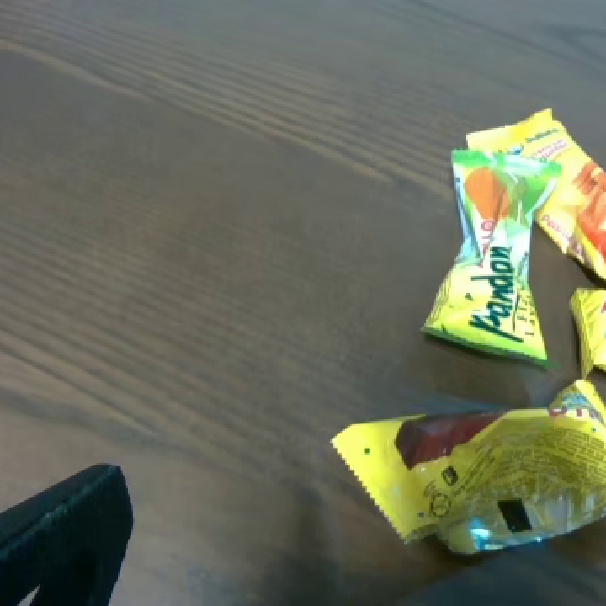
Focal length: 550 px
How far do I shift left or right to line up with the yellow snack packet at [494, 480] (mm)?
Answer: 40 mm right, more or less.
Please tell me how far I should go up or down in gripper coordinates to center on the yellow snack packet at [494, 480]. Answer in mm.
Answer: Move the gripper 61 mm down.
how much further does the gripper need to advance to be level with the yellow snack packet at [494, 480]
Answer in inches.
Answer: 2.6 in ahead.
